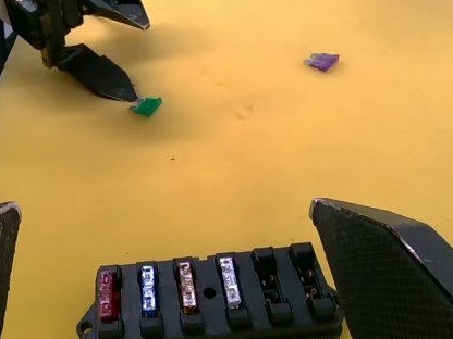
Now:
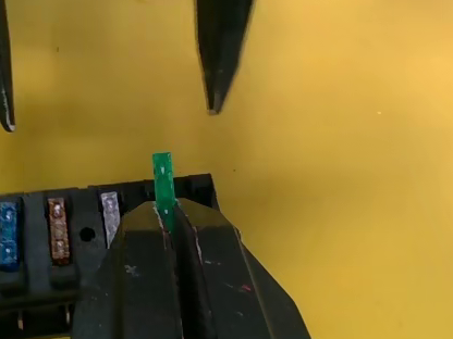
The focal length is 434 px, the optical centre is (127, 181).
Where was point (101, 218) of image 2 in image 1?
[220, 279]
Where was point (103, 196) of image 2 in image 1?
[221, 259]
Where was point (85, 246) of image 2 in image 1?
[208, 301]
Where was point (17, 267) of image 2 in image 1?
[156, 315]
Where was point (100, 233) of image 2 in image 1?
[220, 291]
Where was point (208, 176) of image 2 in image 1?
[308, 244]
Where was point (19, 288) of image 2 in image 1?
[158, 332]
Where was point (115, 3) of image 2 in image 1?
[219, 121]
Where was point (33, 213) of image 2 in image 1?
[165, 276]
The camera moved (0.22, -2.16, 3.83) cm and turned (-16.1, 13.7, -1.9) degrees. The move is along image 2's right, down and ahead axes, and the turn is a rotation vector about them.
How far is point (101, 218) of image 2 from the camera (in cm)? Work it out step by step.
In image 1: (220, 279)
Lens distortion: small
Without the rotation = (220, 279) rotated by (16.1, -13.7, 1.9) degrees = (112, 155)
Disparity in y = 155 - 218 = -63 px
Pixels from centre = 155 - 181 = -26 px
Depth = (focal length * move down - pixels from centre * move ahead) / disparity = (434 * (-2.16) - (-26) * 3.83) / (-63) = (-937.44 - (-99.58)) / (-63) = -837.86 / (-63) = 13.3 cm
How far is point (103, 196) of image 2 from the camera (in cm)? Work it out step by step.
In image 1: (221, 259)
Lens distortion: small
Without the rotation = (221, 259) rotated by (16.1, -13.7, 1.9) degrees = (114, 136)
Disparity in y = 136 - 196 = -60 px
Pixels from centre = 136 - 181 = -45 px
Depth = (focal length * move down - pixels from centre * move ahead) / disparity = (434 * (-2.16) - (-45) * 3.83) / (-60) = (-937.44 - (-172.35)) / (-60) = -765.09 / (-60) = 12.8 cm
